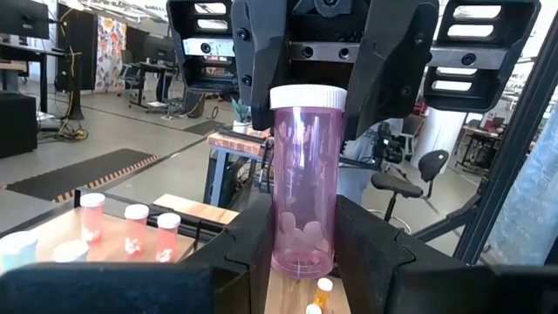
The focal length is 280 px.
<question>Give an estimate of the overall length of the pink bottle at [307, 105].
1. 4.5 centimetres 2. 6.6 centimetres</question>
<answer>2</answer>
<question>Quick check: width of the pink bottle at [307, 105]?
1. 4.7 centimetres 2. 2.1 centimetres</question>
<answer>2</answer>
